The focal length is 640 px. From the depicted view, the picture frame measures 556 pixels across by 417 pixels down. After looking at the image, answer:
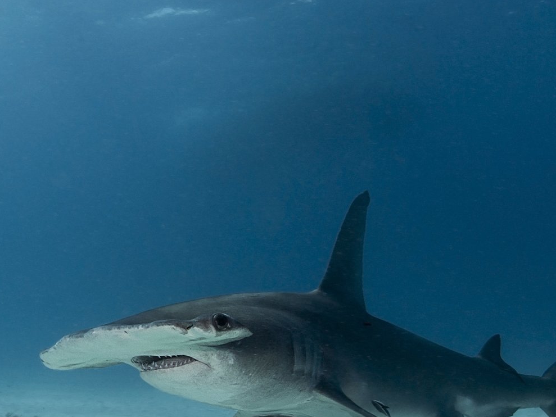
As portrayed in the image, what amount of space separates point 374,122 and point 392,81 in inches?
296

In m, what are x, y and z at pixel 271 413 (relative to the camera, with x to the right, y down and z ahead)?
(-0.05, 1.45, 4.37)

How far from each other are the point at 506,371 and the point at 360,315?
6.35ft

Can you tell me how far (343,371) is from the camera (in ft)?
15.1

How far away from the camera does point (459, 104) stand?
52.0 metres

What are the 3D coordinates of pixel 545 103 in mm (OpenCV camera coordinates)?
(22203, -8561, 55646)

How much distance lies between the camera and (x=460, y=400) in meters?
5.68

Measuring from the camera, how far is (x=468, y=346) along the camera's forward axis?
61535 millimetres

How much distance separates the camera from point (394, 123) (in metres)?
51.3

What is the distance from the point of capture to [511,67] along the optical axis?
42.9m

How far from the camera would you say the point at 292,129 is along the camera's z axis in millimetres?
48831

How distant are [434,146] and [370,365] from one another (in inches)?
2461

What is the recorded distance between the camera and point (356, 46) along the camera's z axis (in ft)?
119

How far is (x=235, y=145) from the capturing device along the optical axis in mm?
53412

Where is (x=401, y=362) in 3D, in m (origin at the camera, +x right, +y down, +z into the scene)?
(1.01, 1.28, 5.23)

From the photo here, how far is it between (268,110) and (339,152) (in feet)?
46.6
